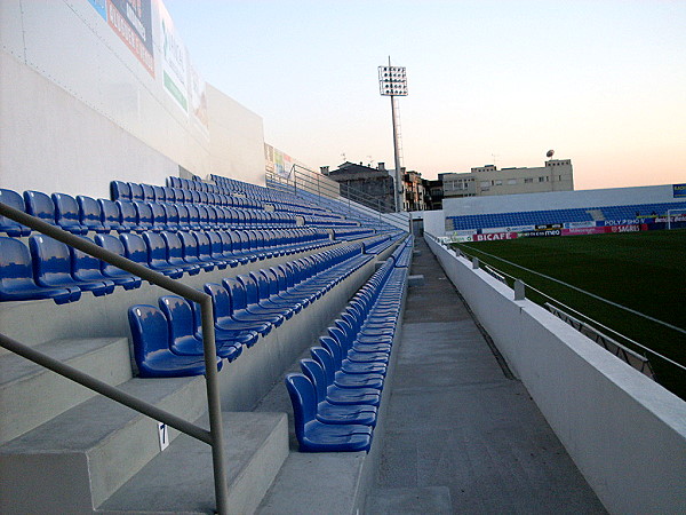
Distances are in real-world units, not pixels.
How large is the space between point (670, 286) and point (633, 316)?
3499 mm

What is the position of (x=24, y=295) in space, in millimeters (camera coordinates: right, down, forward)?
(-1369, 165, 2500)

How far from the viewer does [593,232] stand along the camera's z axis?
3672 centimetres

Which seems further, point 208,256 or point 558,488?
point 208,256

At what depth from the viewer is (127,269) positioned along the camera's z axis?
1.45m

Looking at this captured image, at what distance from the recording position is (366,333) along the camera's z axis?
194 inches

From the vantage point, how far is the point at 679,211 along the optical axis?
127ft

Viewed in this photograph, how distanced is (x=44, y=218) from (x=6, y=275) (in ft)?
3.98

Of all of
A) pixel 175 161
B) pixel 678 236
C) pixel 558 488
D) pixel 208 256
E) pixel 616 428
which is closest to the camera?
pixel 616 428

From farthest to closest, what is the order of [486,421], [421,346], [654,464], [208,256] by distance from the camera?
[421,346], [208,256], [486,421], [654,464]

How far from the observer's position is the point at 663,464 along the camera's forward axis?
7.36 ft

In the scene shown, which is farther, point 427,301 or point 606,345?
point 427,301

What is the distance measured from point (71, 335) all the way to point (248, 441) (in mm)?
1113

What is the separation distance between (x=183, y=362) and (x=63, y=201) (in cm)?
223

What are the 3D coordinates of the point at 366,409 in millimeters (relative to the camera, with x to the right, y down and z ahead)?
(121, 779, 2990)

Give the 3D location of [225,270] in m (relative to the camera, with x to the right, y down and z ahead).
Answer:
(-1.04, 0.12, 5.15)

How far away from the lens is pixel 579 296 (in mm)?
10695

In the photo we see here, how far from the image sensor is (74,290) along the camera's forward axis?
2672 millimetres

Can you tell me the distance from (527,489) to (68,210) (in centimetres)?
356

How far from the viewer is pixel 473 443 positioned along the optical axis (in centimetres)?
395

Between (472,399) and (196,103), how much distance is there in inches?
378

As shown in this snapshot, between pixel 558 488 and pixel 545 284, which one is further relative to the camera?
pixel 545 284

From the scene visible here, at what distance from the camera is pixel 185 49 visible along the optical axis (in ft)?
37.4
